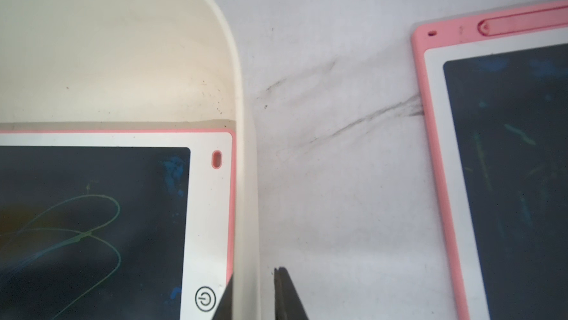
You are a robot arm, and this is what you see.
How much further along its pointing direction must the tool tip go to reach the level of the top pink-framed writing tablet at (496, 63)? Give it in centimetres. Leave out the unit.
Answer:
6.4
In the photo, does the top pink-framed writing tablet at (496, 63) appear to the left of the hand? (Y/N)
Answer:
N
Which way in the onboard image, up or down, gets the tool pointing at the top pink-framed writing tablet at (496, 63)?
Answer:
up
